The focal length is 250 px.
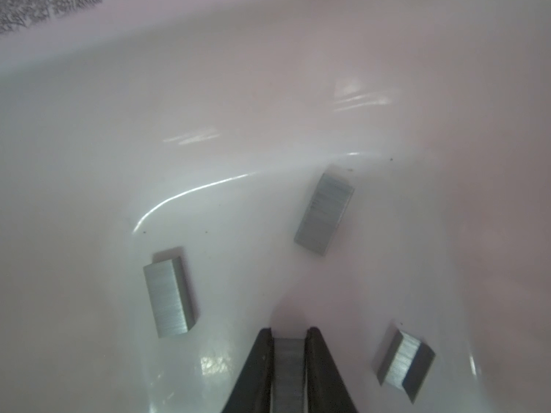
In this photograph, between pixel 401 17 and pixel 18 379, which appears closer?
pixel 401 17

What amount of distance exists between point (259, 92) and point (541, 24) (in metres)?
0.108

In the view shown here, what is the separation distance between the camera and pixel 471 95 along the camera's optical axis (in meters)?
0.088

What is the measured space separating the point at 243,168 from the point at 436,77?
0.081 meters

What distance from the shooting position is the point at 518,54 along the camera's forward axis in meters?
0.086

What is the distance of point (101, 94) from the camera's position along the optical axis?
0.110 meters

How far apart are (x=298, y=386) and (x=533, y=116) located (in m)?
0.128

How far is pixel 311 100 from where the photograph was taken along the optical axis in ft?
0.319

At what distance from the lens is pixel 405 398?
9.0cm

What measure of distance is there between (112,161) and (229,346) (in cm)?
8.8

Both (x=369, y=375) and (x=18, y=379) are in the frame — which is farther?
(x=18, y=379)

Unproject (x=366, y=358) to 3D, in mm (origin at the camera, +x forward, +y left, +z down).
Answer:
(92, -35, 54)

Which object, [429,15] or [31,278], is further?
[31,278]

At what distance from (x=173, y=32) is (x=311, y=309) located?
0.121m

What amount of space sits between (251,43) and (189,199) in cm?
6.5

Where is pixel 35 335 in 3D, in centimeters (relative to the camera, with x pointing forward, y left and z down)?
(11.5, 10.4, 5.3)

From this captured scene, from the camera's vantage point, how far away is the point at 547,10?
85mm

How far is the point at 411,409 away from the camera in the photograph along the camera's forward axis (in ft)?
0.295

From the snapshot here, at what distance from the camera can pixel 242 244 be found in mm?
102

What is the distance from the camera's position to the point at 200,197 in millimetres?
104

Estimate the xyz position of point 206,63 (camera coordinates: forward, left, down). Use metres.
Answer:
(0.103, 0.028, -0.056)
